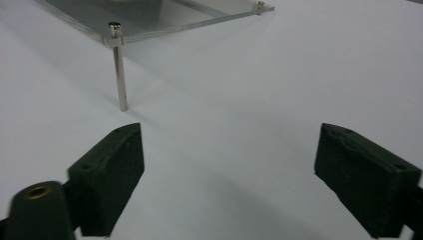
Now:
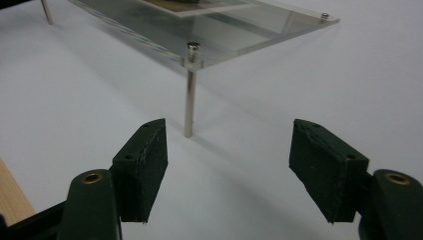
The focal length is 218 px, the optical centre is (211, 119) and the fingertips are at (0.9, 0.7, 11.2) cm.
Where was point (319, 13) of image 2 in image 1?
[255, 1]
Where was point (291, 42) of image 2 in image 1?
[228, 26]
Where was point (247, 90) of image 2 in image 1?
[181, 68]
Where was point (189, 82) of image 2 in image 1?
[115, 58]
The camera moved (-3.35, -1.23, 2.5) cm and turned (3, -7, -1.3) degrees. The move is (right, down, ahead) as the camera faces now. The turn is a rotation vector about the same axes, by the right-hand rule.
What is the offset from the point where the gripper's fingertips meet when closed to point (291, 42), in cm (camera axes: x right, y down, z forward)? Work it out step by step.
Same point in image 1: (228, 26)
Lens distortion: small
Without the rotation = (228, 26) rotated by (-3, 7, 1.3) degrees = (257, 38)
Disparity in x = 257 − 291 = -34 px
Pixels from centre = 257 − 211 = 46 px
Depth = (focal length × move right − pixels from centre × move ahead) ÷ disparity = (218 × (-3.35) − 46 × 2.5) ÷ (-34) = (-730.3 − 115) ÷ (-34) = -845.3 ÷ (-34) = 24.9 cm
Right of the camera ≈ 9.3 cm
Down from the camera ≈ -8.9 cm
From the fingertips = (right, down, depth) − fingertips = (9.3, -8.9, 24.9) − (0.9, 0.7, 11.2) = (8.4, -9.6, 13.7) cm
Is that point where the fingertips would close? no
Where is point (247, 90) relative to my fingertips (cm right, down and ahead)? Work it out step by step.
Same point in image 1: (181, 68)
Lens distortion: small
Without the rotation = (181, 68) rotated by (-3, 7, 1.3) degrees = (209, 80)
Disparity in x = 209 − 247 = -38 px
Pixels from centre = 209 − 211 = -2 px
Depth = (focal length × move right − pixels from centre × move ahead) ÷ disparity = (218 × (-3.35) − (-2) × 2.5) ÷ (-38) = (-730.3 − (-5)) ÷ (-38) = -725.3 ÷ (-38) = 19.1 cm
Right of the camera = (x − centre x) × depth ÷ focal length = (247 − 211) × 19.1 ÷ 218 = 3.2 cm
Down from the camera = (y − centre y) × depth ÷ focal length = (90 − 119) × 19.1 ÷ 218 = -2.5 cm
From the fingertips = (right, down, depth) − fingertips = (3.2, -2.5, 19.1) − (0.9, 0.7, 11.2) = (2.3, -3.2, 7.9) cm
Is that point where the fingertips would close? no
